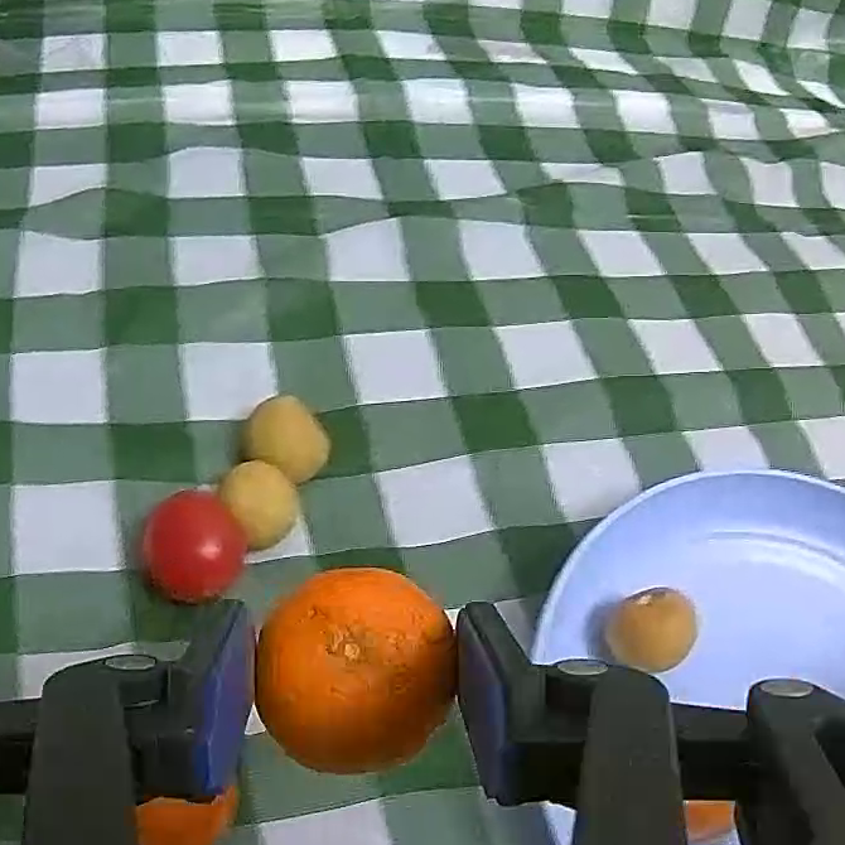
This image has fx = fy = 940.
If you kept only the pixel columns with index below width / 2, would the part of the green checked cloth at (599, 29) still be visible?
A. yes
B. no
B
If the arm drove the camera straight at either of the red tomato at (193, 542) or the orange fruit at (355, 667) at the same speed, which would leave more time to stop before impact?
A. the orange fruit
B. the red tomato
B
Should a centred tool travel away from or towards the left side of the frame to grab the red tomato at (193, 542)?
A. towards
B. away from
A
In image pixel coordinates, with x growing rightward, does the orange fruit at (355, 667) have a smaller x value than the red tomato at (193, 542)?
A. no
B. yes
A
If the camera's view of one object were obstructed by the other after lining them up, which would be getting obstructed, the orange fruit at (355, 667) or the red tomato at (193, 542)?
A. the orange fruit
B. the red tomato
B
